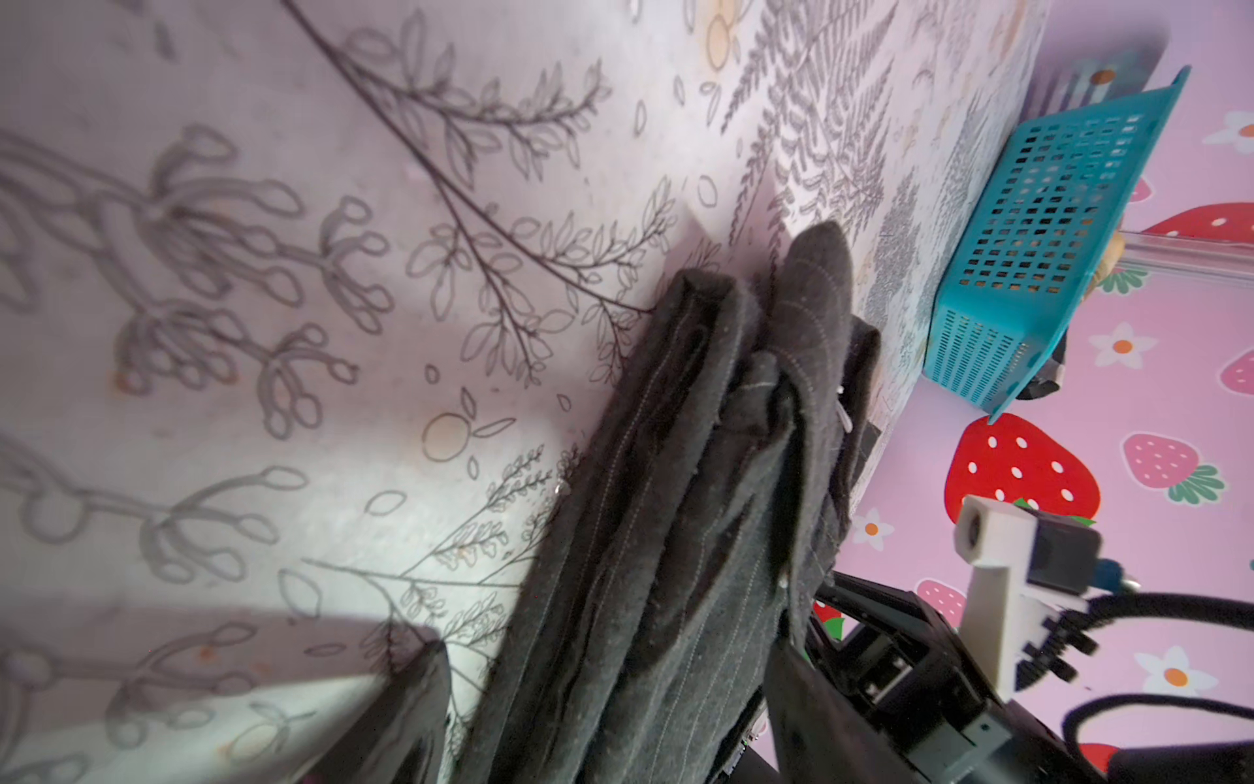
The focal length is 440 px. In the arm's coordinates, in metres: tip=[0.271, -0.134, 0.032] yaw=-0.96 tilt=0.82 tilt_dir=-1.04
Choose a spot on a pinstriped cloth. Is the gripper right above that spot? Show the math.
Pinstriped cloth: pixel (699, 526)
Spot straight below the gripper: (586, 646)
Gap right in the picture ≈ 0.026 m
Gap up in the picture ≈ 0.022 m
Picture right, in the arm's axes = (cos(yaw), sin(yaw)) = (cos(-0.96), sin(-0.96)) = (0.574, -0.819)
Picture up, in the arm's axes = (-sin(yaw), cos(yaw)) = (0.819, 0.574)
Move = gap right × picture right + gap up × picture up = 0.026 × (0.574, -0.819) + 0.022 × (0.819, 0.574) = (0.033, -0.009) m
Goal = tip + move = (0.271, -0.134) + (0.033, -0.009) = (0.304, -0.143) m
Length of the move = √(0.033² + (-0.009)²) = 0.034 m
Lined up (within 0.02 m)? 0.034 ≥ 0.02, so no
